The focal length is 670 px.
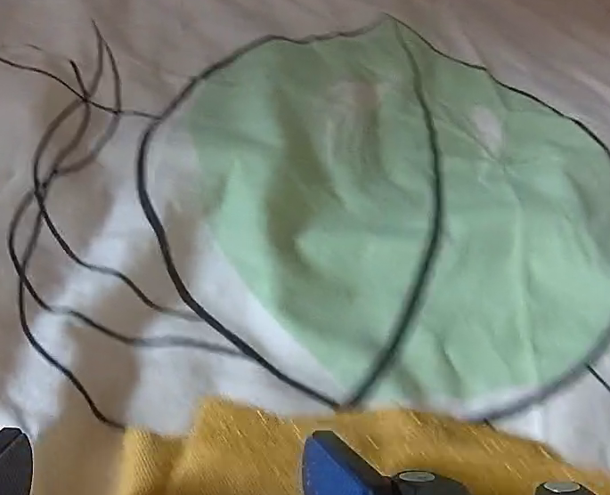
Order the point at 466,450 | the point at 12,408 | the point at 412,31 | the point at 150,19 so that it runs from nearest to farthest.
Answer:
1. the point at 12,408
2. the point at 466,450
3. the point at 150,19
4. the point at 412,31

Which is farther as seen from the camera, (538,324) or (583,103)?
(583,103)

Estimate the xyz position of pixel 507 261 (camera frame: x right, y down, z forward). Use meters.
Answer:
(0.084, 0.005, 0.266)

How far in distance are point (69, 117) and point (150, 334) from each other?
0.385 feet

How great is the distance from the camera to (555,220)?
28.4 cm

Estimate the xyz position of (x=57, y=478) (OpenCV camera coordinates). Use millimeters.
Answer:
(-64, 61, 158)

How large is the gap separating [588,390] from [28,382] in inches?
7.63

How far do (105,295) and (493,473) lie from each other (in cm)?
13.8

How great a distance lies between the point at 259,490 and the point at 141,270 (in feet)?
0.311

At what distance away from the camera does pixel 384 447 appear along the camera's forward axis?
0.620 feet

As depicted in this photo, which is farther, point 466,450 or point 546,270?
point 546,270

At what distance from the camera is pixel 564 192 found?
11.79 inches

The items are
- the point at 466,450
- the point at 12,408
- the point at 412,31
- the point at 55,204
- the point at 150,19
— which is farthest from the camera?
the point at 412,31

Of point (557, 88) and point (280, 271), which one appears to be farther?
point (557, 88)

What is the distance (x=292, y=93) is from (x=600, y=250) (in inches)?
6.48

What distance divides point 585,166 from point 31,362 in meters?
0.277

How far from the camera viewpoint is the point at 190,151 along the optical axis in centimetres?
27.6

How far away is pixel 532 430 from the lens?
21.3cm

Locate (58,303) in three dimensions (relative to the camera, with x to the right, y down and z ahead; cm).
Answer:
(-7.9, 1.8, 20.3)

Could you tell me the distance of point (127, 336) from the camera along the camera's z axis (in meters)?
0.206

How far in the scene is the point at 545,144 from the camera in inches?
13.01

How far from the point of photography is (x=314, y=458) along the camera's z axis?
0.435 ft

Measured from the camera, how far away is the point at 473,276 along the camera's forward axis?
0.850 ft
